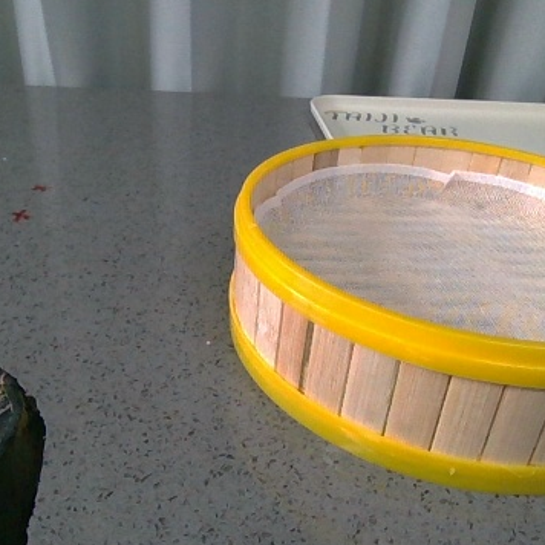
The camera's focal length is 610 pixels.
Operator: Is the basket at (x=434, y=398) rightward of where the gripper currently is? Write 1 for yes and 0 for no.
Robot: 1
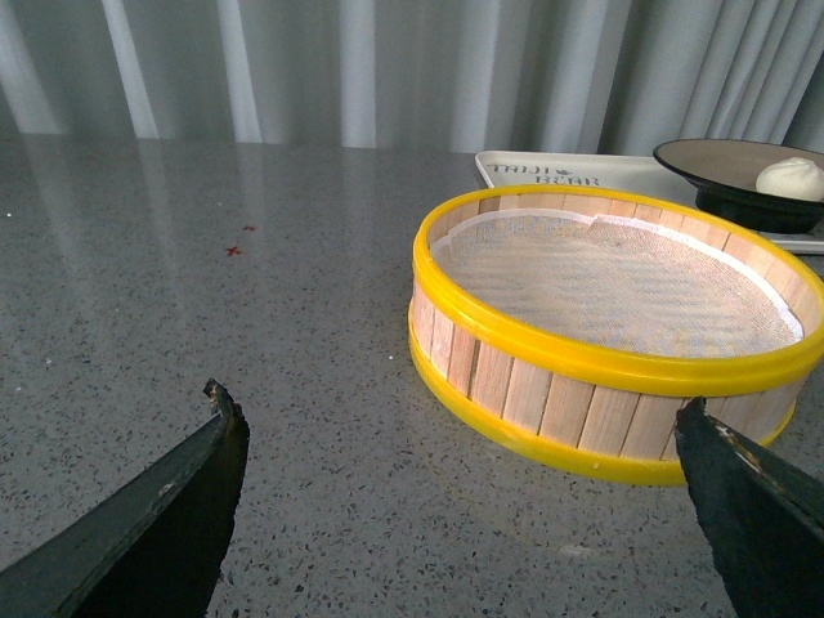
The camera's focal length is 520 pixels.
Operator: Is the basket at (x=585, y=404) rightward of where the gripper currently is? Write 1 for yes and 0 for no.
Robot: 1
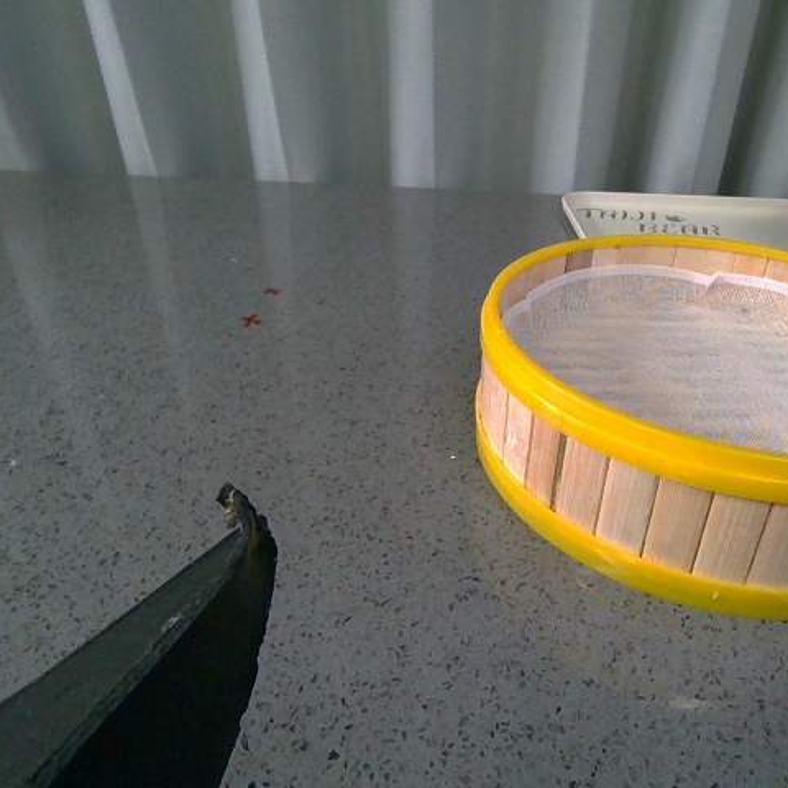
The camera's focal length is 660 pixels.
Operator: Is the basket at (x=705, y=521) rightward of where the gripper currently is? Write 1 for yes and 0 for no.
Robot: 1
